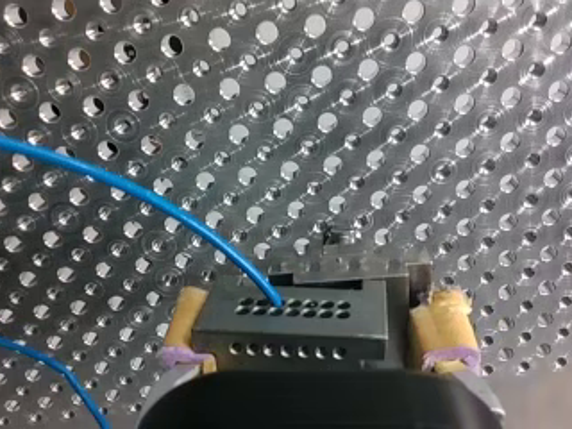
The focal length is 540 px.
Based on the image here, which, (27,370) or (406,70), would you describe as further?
(27,370)

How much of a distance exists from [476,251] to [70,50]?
0.21 meters

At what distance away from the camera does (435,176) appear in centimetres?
25.0

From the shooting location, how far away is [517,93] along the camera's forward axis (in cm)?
23.3

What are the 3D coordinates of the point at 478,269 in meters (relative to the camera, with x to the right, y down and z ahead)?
(0.098, 0.028, 0.270)

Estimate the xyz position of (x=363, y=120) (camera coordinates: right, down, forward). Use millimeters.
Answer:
(35, -42, 241)

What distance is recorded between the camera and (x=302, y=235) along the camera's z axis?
26.4cm

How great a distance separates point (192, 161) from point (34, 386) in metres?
0.16

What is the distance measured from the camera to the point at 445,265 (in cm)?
27.0

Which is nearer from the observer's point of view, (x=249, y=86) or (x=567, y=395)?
(x=249, y=86)

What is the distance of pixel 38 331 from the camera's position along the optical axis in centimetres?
29.2

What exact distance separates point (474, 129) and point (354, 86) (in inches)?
2.28

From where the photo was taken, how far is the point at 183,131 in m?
0.25

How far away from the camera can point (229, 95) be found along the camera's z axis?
0.24m

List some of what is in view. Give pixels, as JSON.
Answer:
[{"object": "black connector", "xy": [292, 326]}]

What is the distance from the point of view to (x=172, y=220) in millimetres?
265

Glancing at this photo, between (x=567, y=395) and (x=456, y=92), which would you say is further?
(x=567, y=395)

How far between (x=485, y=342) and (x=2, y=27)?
276 mm
